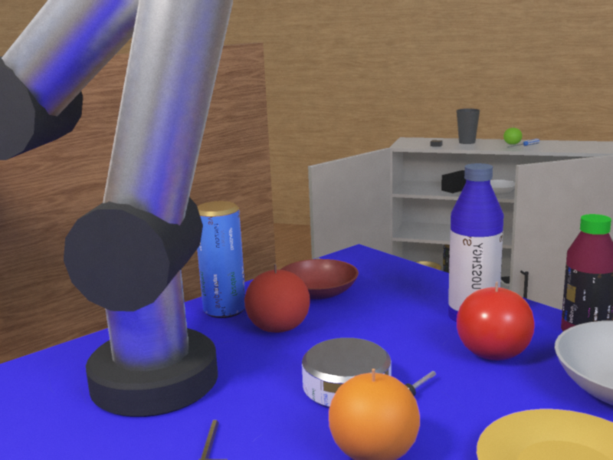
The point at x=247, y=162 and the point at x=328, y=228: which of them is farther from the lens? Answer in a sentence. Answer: The point at x=328, y=228, it's more distant.
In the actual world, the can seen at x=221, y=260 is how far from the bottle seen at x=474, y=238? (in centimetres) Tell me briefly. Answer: Straight line: 28.8 centimeters.
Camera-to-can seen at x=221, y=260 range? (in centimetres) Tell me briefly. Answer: Roughly 81.3 centimeters from the viewpoint.
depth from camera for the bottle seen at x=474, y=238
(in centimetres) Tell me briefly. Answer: About 76.1 centimeters from the camera.
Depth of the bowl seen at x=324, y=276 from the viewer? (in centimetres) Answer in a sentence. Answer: Its depth is about 93.4 centimeters.
